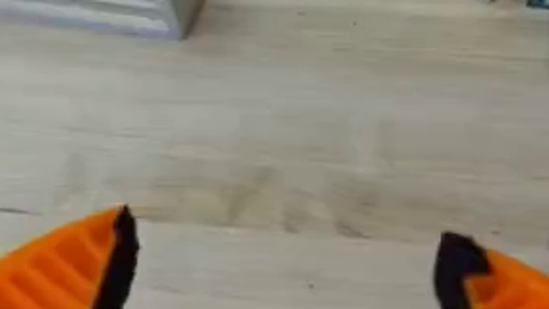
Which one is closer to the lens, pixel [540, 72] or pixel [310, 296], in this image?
pixel [310, 296]

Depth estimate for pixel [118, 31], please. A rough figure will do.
approximately 53 cm

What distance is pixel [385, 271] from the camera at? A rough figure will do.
approximately 42 cm

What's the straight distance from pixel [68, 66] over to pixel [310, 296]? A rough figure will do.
approximately 25 cm

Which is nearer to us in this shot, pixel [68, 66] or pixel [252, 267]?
pixel [252, 267]

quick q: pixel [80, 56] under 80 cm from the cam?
yes

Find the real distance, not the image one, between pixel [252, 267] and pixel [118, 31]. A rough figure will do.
approximately 22 cm

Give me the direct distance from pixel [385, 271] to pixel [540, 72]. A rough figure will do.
approximately 18 cm

